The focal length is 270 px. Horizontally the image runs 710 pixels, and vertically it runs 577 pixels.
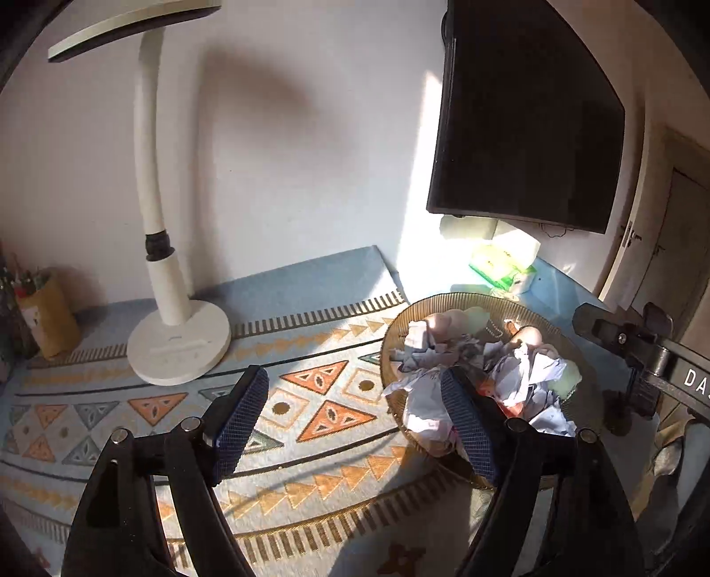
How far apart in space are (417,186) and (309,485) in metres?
0.468

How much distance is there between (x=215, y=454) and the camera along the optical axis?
0.063m

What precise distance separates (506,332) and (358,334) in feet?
0.679

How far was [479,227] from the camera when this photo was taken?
560 mm

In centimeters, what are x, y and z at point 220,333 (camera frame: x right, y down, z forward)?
(-16.9, 4.8, 32.3)

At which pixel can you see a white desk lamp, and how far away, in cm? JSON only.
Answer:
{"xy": [178, 342], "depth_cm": 29.8}

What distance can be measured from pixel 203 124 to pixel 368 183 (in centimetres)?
26.9

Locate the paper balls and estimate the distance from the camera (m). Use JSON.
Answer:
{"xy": [524, 377], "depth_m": 0.226}

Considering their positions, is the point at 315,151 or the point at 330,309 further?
the point at 330,309

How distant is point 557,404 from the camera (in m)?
0.208

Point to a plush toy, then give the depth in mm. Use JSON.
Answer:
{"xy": [444, 322], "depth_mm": 285}

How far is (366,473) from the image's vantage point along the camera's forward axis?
21.2 cm

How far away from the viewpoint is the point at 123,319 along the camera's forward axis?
0.323m

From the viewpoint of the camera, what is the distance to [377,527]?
166mm

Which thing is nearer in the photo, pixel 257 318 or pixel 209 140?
pixel 209 140

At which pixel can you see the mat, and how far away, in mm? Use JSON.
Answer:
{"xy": [311, 377], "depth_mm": 304}

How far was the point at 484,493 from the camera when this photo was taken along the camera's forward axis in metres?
0.188

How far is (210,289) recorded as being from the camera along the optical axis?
0.399m

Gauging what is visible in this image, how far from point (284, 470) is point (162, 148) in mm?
407

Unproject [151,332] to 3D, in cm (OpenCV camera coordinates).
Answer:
(-27.6, 5.0, 30.0)
